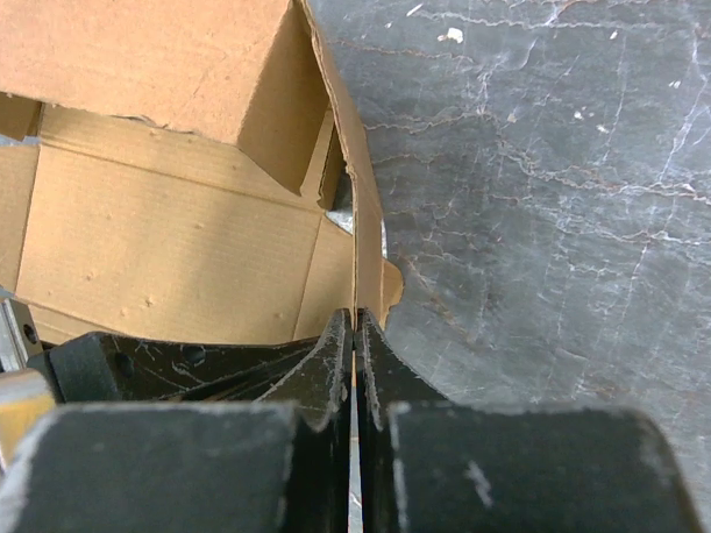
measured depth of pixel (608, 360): 180 millimetres.
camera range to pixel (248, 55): 127 millimetres.
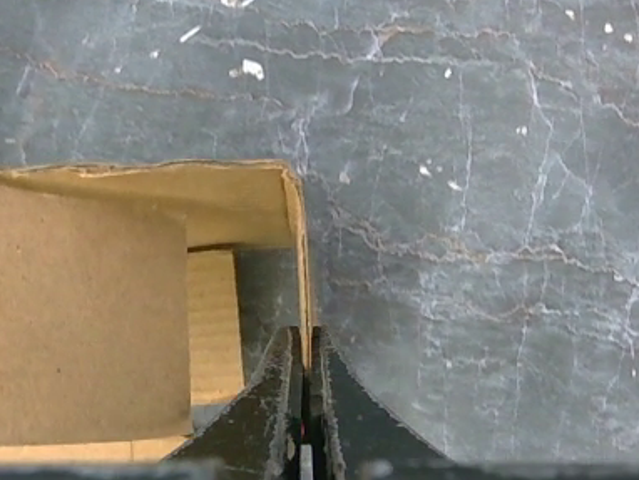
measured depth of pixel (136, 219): 141 millimetres.
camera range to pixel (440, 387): 206 millimetres.
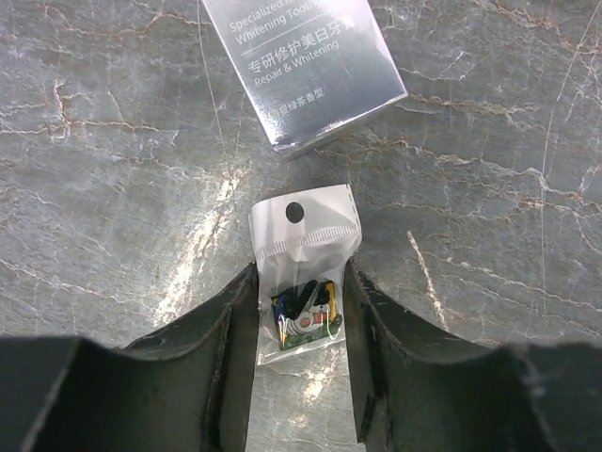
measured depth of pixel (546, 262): 153 millimetres.
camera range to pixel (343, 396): 161 millimetres.
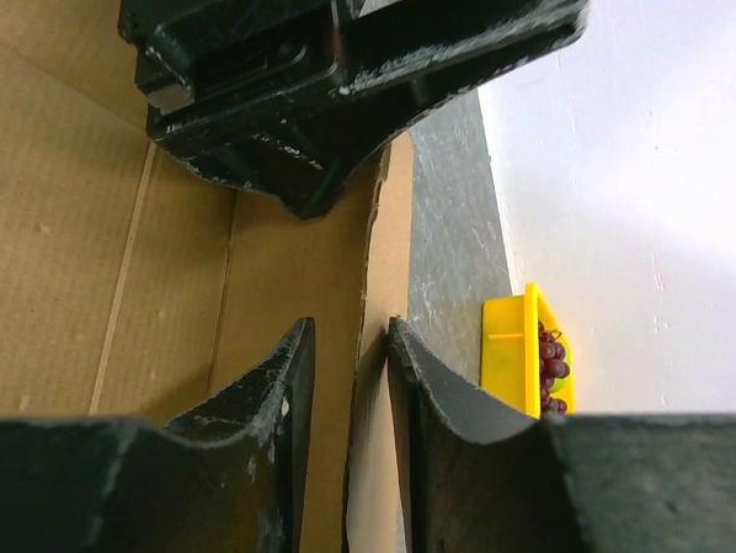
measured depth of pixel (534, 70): 638 millimetres.
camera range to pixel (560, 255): 682 millimetres.
